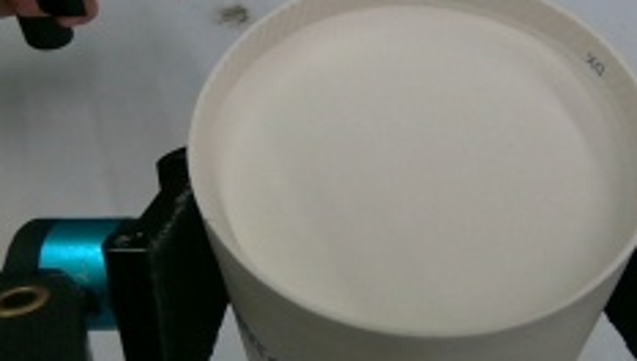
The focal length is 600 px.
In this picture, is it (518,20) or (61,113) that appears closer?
(518,20)

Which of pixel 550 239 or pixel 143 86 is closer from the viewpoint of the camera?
pixel 550 239

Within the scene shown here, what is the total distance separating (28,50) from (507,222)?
1.271ft

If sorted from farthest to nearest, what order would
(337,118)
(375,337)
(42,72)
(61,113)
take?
(42,72), (61,113), (337,118), (375,337)

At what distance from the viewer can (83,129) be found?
13.01 inches

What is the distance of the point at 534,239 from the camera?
2.98 inches

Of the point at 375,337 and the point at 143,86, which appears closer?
the point at 375,337

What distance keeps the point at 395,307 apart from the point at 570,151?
0.035m

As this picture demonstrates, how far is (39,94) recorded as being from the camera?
1.177ft

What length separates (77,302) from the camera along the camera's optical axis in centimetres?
7.0

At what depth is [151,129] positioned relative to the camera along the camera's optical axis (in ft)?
1.064

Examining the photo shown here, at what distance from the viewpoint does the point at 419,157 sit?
0.085 metres

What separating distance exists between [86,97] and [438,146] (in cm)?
30.8

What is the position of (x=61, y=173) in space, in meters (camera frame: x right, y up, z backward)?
(-0.128, 0.003, -0.307)

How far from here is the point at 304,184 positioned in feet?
0.274

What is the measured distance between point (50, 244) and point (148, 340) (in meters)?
0.019

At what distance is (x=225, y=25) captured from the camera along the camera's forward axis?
1.282 feet

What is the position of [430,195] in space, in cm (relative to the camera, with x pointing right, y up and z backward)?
(1.6, -0.2, -8.1)

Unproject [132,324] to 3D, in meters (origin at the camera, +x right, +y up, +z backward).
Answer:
(-0.025, -0.019, -0.081)

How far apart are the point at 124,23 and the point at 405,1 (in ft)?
1.116

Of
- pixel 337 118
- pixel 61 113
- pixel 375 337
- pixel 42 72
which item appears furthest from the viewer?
pixel 42 72

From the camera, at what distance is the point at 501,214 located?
7.8 centimetres
